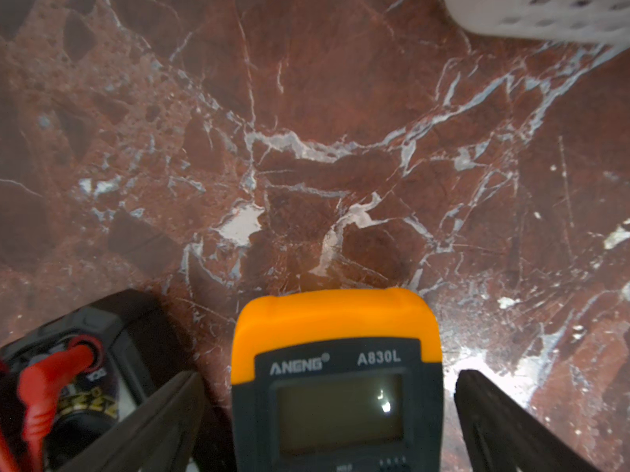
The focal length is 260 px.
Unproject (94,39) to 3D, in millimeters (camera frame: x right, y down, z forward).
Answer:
(-92, -77, 115)

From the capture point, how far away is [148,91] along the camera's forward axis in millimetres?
115

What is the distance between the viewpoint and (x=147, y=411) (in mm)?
76

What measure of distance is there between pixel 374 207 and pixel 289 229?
37 mm

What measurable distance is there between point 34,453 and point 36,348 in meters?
0.030

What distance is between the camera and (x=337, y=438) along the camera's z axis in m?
0.086

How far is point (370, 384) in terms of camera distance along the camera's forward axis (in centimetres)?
8.5

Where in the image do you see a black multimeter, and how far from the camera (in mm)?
(123, 315), 99 mm

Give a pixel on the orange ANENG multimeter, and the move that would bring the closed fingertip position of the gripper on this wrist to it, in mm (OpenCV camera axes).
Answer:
[337, 367], offset (2, -11, -12)

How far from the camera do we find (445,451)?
0.392 ft

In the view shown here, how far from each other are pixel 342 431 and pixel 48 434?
0.328 ft

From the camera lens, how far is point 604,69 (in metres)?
0.098

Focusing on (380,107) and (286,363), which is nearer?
(286,363)

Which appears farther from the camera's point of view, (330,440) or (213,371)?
(213,371)

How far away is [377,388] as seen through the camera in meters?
0.085

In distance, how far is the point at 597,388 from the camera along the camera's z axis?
0.110 metres

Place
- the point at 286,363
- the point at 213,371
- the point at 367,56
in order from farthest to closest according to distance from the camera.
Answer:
the point at 213,371 > the point at 367,56 > the point at 286,363

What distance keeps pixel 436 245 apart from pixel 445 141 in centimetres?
4.0

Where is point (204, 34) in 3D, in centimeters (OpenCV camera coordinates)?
(-4.5, -7.7, 11.0)
